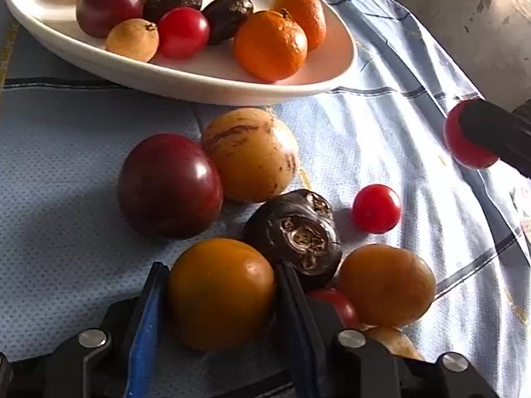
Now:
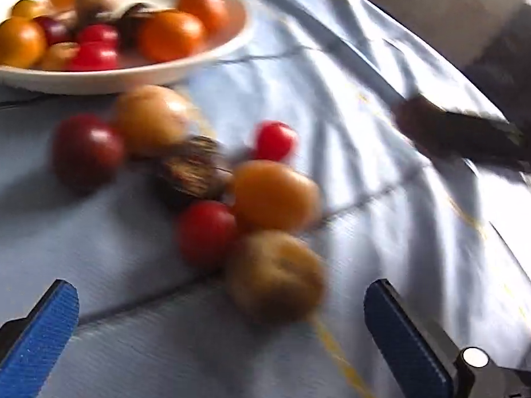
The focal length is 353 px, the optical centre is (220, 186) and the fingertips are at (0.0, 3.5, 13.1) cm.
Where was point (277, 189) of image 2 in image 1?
[403, 282]
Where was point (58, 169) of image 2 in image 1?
[139, 203]
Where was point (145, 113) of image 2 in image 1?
[249, 148]
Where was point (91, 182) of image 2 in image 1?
[178, 231]
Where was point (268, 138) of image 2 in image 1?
[378, 207]
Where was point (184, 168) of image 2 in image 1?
[296, 235]
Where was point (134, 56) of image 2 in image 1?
[225, 60]
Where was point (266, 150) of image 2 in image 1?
[372, 220]
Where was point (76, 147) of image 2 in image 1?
[167, 178]
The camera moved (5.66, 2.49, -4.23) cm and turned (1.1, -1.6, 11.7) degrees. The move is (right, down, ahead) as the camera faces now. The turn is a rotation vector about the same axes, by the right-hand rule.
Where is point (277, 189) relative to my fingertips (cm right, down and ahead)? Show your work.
Match in image 1: (403, 282)
Lens distortion: too large to triangulate
Depth: about 15.7 cm
Right of the camera = (x - centre x) * depth / focal length = (277 - 220) * 15.7 / 353 = 2.5 cm
Down from the camera = (y - centre y) * depth / focal length = (189 - 186) * 15.7 / 353 = 0.1 cm
Offset = (right, down, depth) - fingertips = (2.5, 0.1, 15.7) - (0.0, 3.5, 13.1) = (2.5, -3.4, 2.6) cm
Would closing now pinch that exact spot? no
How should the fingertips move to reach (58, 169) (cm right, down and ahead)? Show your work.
Match in image 1: (139, 203)
Lens distortion: too large to triangulate
Depth: about 16.5 cm
Right of the camera: about -8.2 cm
Down from the camera: about -0.9 cm
Offset = (right, down, depth) - fingertips = (-8.2, -0.9, 16.5) - (0.0, 3.5, 13.1) = (-8.2, -4.4, 3.4) cm
Would closing now pinch that exact spot? no
